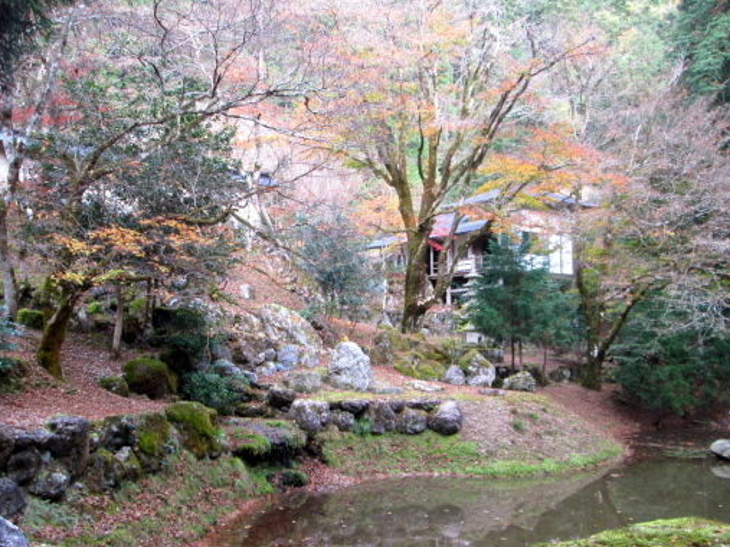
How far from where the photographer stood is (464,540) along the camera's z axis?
8140mm

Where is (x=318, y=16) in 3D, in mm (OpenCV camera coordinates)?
(-1166, -6362, 15620)

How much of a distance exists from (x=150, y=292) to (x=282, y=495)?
14.0ft

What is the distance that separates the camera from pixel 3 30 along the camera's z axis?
5.38 meters

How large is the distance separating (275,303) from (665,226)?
10793 millimetres

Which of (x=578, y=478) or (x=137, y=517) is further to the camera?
(x=578, y=478)

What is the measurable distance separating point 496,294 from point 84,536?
15460 mm

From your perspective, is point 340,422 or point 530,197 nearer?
point 340,422

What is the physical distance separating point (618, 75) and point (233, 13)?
57.6 feet

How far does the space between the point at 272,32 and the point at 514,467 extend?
31.4 feet

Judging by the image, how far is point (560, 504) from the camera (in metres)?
10.3

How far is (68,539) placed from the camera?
242 inches

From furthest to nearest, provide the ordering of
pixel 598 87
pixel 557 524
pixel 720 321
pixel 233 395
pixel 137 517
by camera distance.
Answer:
pixel 598 87, pixel 720 321, pixel 233 395, pixel 557 524, pixel 137 517

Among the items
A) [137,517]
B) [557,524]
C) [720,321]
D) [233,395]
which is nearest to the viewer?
[137,517]

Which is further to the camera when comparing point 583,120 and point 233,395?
point 583,120

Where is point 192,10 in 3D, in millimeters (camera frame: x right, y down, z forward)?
(-3149, -4755, 11300)

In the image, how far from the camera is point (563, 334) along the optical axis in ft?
67.3

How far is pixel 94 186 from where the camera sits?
9889 millimetres

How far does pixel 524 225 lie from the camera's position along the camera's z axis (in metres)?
18.9

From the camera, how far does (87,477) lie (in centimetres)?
716

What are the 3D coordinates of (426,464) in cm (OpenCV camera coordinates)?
(126, 393, 1254)

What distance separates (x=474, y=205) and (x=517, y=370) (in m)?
5.71

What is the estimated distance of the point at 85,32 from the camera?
12.2 meters
